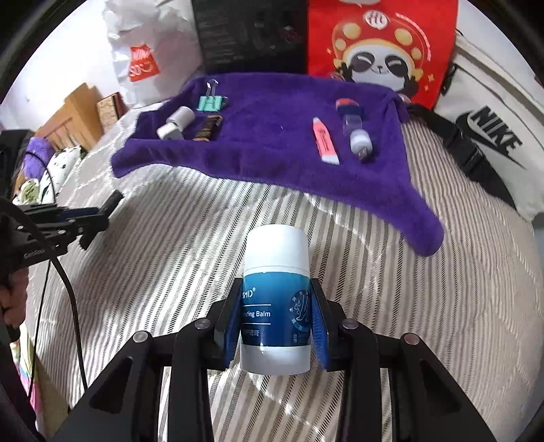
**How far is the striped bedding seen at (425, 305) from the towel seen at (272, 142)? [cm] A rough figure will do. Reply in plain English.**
distance from the striped bedding seen at (425, 305) to the towel seen at (272, 142) is roughly 22 centimetres

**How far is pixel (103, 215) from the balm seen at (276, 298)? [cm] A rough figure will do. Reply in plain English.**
distance from pixel (103, 215) to the balm seen at (276, 298) is roughly 21 centimetres

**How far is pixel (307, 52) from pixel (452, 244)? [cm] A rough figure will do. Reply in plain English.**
distance from pixel (307, 52) to pixel (452, 244) is roughly 35 centimetres

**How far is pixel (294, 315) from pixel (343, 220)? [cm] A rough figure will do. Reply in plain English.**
distance from pixel (294, 315) to pixel (343, 220) is roughly 11 centimetres

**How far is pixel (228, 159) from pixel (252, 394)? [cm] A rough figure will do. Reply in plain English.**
distance from pixel (228, 159) to pixel (252, 394) is roughly 19 centimetres

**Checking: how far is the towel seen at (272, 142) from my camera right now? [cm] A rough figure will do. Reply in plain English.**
The camera is separated from the towel seen at (272, 142) by 22 centimetres.

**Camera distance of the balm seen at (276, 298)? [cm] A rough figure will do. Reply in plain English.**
The range from the camera to the balm seen at (276, 298) is 9 centimetres.

